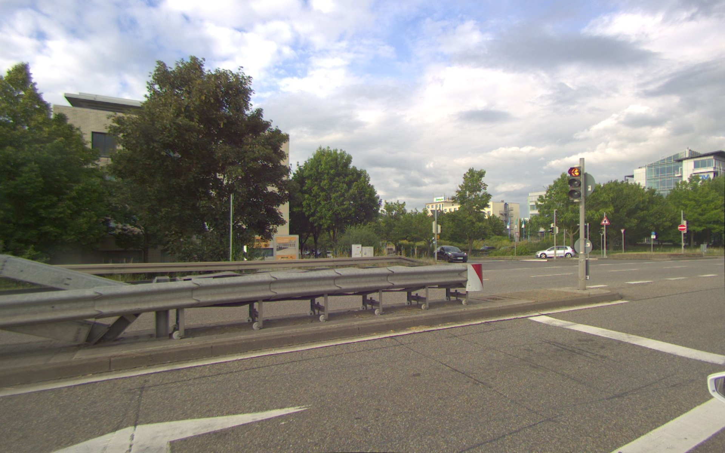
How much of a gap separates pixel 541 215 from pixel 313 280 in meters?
52.3

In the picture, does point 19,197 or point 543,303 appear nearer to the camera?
point 543,303

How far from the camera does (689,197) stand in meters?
63.8

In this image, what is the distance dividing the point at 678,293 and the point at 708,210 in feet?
226

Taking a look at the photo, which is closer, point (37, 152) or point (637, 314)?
point (637, 314)

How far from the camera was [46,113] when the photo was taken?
19772 mm

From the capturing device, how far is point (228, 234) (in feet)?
47.5

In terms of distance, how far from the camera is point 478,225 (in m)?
53.8

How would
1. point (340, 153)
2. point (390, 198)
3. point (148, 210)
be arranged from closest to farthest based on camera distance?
point (148, 210), point (340, 153), point (390, 198)

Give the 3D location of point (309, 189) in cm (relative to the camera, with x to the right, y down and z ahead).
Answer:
(-648, -447, 4337)

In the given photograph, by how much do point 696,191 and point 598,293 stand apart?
7317 centimetres

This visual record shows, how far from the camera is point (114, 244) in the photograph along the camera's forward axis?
3111 centimetres

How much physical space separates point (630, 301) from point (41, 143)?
2638 centimetres

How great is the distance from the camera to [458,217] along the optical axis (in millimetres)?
57274

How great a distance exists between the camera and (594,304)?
7732 millimetres

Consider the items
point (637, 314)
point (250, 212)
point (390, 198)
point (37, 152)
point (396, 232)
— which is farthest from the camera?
point (390, 198)

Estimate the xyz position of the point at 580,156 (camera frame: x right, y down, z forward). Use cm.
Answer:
(557, -181, 961)

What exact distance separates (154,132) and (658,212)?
60175mm

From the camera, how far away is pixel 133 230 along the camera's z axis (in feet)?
107

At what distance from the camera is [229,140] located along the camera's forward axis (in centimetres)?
1800

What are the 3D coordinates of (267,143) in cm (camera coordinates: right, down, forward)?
(-446, -379, 1704)

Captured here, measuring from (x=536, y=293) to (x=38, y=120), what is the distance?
25.2 m

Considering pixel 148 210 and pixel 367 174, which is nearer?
pixel 148 210
